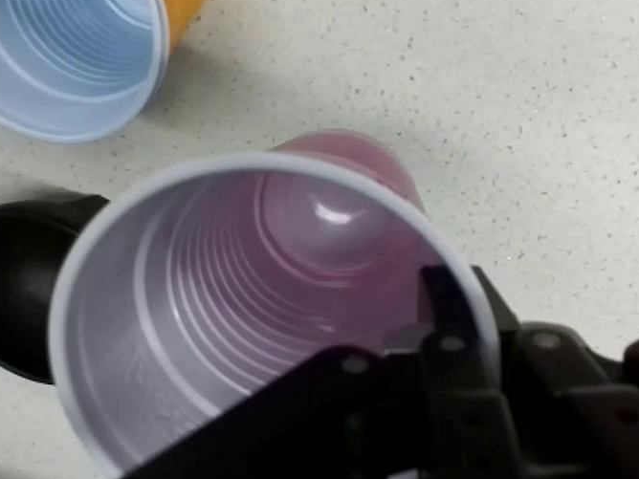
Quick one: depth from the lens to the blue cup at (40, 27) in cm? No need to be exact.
30
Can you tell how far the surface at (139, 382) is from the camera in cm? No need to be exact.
16
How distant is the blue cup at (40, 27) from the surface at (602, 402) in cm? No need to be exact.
28
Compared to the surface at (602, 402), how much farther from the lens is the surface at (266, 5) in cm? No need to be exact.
27
